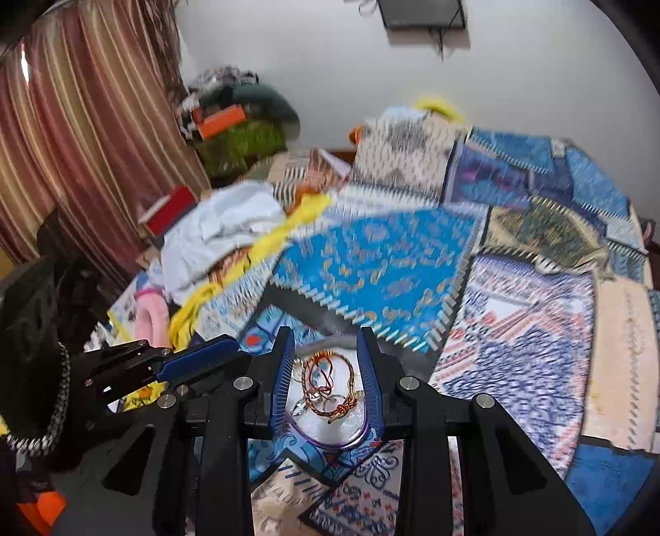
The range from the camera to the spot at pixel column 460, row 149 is 47cm.
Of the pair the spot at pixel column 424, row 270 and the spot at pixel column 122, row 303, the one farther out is the spot at pixel column 122, row 303.
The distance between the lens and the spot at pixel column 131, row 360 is 13cm.
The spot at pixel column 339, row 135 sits 147cm from the camera.
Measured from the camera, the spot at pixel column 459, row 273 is 26cm away.
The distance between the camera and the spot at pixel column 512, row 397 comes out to 13cm.
